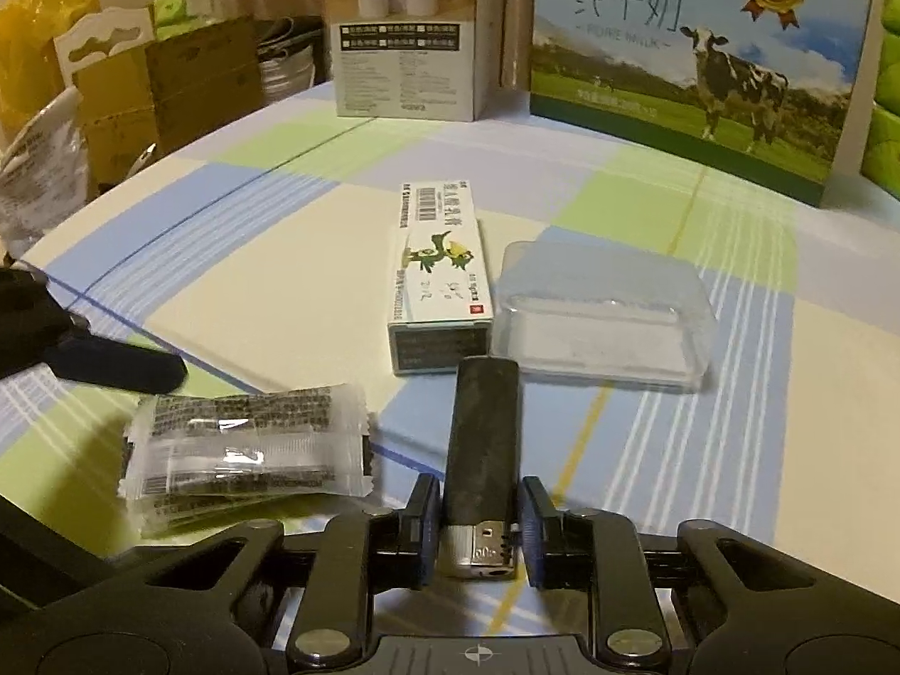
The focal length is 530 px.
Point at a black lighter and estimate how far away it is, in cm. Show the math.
Position in the image: (483, 439)
Endpoints: (446, 466), (519, 469)
Size in the image = sqrt((519 - 446)**2 + (469 - 466)**2) = 73 px
Real size ~ 2.1 cm
Distance from the camera = focal length * real size / size in the image = 530 * 2.1 / 73 = 15.2 cm
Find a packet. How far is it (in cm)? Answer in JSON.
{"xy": [245, 447], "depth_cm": 15.7}
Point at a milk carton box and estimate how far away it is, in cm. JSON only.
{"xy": [693, 48], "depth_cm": 33.0}
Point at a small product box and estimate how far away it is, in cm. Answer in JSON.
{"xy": [409, 27], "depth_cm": 38.0}
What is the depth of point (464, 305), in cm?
19.8
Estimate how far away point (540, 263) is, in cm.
26.7
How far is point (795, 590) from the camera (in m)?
0.062
